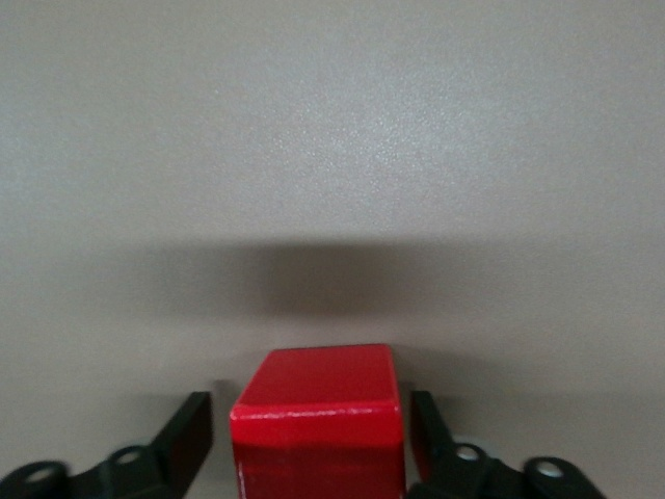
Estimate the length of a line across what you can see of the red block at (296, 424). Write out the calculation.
Actual span ≈ 4.6 cm
Edge pixels: (231, 426), (401, 421)
Span in pixels = √((401 - 231)² + (426 - 421)²) = 170 px
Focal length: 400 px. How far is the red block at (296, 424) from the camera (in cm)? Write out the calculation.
Distance from the camera = focal length · actual span / span in pixels = 400 · 4.6 / 170 = 10.8 cm
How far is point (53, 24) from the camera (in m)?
0.149
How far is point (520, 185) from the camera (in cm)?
14.7
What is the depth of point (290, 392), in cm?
11.8
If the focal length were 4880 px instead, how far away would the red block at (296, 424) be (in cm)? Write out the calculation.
Distance from the camera = focal length · actual span / span in pixels = 4880 · 4.6 / 170 = 132.0 cm
